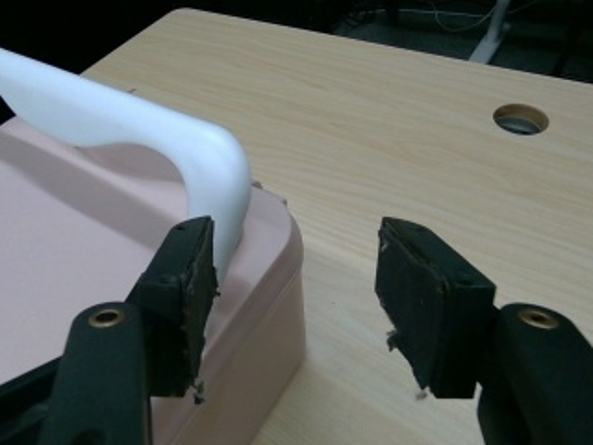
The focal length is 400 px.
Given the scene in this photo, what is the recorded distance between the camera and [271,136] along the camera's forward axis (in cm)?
43.7

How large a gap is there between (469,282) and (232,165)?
75mm

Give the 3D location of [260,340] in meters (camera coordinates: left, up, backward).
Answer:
(0.017, -0.053, -0.181)

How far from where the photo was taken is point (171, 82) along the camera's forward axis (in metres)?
0.521

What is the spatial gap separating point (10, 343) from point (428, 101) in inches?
17.32

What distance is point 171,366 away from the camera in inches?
2.88

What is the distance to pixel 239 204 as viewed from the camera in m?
0.125

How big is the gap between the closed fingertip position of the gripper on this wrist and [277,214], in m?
0.073

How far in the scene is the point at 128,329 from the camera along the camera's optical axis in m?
0.060

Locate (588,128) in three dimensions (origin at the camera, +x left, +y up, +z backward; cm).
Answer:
(-27.9, 9.0, -41.1)

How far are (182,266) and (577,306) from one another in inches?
12.55

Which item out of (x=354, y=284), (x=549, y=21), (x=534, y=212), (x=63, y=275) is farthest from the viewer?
(x=549, y=21)

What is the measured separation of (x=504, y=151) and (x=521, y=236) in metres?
0.101

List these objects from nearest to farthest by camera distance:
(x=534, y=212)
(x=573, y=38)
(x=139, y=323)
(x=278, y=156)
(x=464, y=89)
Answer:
(x=139, y=323) → (x=534, y=212) → (x=278, y=156) → (x=464, y=89) → (x=573, y=38)

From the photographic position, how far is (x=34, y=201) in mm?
200

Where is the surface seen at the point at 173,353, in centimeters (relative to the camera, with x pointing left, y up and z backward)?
(2.3, -2.4, -7.2)

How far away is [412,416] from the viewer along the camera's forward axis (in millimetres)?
262

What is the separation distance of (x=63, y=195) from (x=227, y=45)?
437 millimetres

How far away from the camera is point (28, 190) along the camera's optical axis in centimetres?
20.5

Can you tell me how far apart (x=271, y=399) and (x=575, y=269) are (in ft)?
0.803

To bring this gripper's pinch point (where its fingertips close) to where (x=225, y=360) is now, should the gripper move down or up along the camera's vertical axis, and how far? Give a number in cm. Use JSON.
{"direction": "down", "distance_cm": 4.9}

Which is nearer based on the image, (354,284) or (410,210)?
(354,284)

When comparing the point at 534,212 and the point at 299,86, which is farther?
the point at 299,86

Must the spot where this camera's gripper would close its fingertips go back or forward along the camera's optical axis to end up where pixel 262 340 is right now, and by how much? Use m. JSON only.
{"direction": "forward", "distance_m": 0.072}

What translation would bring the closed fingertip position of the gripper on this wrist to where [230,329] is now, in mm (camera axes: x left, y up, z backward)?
(24, -35, -43)

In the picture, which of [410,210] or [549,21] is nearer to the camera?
[410,210]

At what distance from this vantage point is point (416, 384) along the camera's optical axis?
27.3 cm
